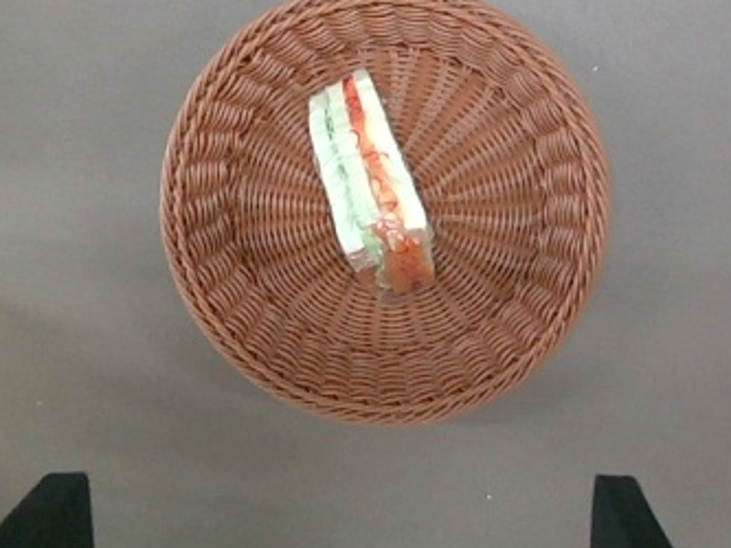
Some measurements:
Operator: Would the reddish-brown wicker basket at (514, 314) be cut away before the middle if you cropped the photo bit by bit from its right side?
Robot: yes
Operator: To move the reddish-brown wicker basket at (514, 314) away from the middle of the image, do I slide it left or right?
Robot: right
